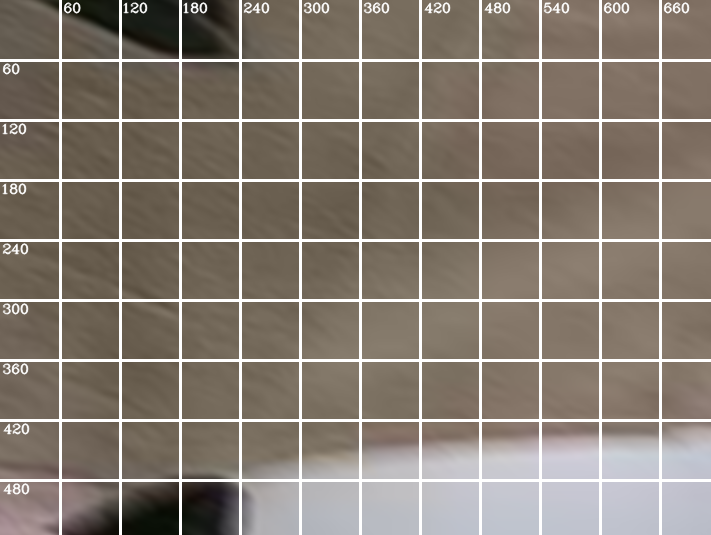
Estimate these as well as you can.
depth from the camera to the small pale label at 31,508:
34.2 centimetres
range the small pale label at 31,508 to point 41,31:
14.2 centimetres
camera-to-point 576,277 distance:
35.8 centimetres
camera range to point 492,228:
34.0 centimetres
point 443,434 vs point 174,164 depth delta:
7.6 centimetres
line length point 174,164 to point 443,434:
13.8 centimetres
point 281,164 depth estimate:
30.9 centimetres
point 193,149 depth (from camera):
30.0 centimetres
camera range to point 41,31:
27.9 centimetres
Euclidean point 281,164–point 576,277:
11.0 centimetres
